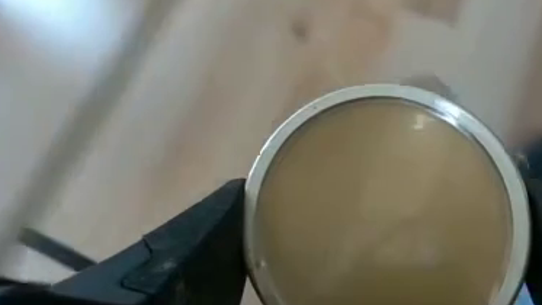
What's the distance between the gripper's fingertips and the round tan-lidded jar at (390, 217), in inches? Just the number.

0.5

